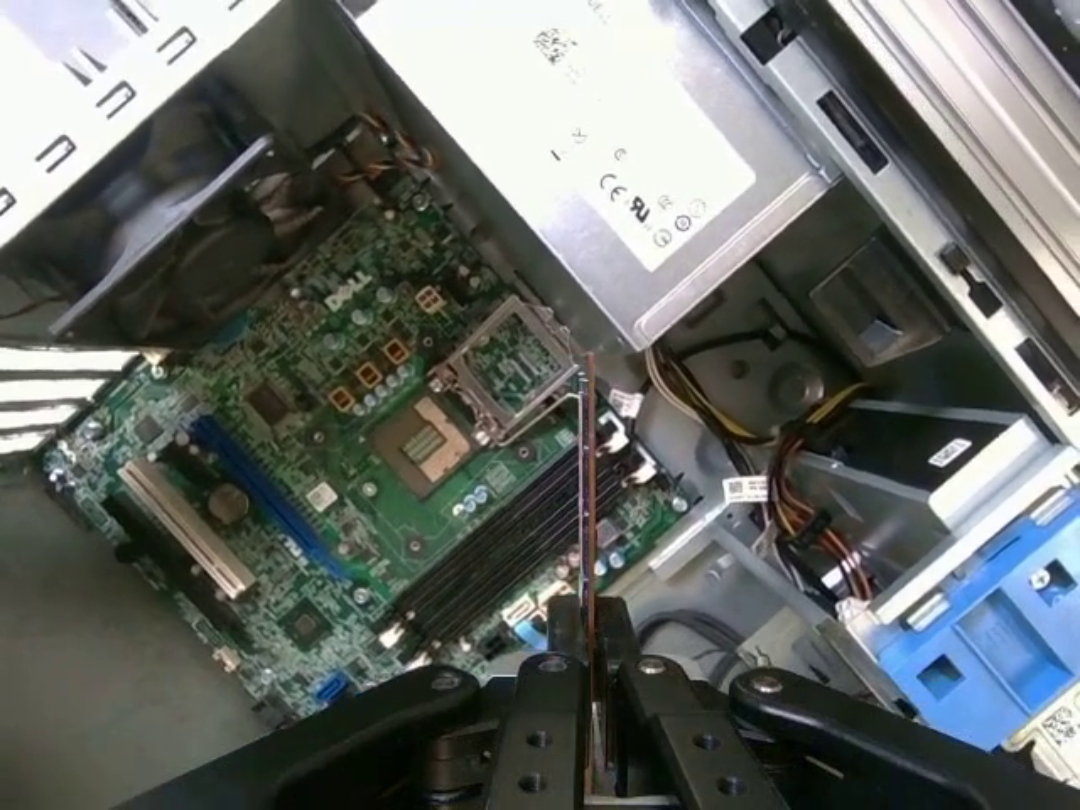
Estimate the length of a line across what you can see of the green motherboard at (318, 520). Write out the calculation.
Actual size ≈ 24.8 cm
Edges: (195, 631), (547, 316)
Size in pixels = √((547 − 195)² + (631 − 316)²) = 472 px
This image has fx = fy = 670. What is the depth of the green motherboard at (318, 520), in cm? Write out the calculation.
Distance from the camera = focal length × actual size / size in pixels = 670 × 24.8 / 472 = 35.2 cm
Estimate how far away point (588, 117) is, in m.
0.196
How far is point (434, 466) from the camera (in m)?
0.342
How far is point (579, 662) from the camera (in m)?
0.121
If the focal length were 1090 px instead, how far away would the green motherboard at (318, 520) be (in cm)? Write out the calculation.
Distance from the camera = focal length × actual size / size in pixels = 1090 × 24.8 / 472 = 57.3 cm
